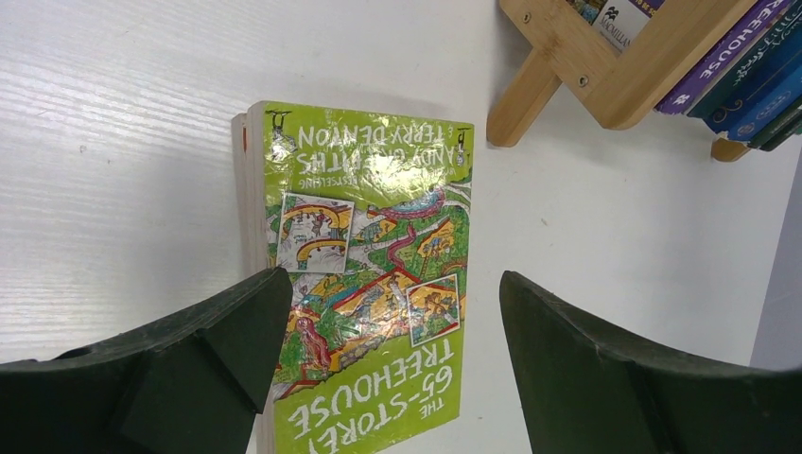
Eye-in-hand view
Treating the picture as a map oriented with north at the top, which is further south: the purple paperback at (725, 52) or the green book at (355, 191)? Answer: The green book
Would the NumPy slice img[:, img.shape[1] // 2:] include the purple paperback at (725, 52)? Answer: Yes
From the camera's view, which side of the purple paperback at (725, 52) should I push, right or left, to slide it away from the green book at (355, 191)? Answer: Left
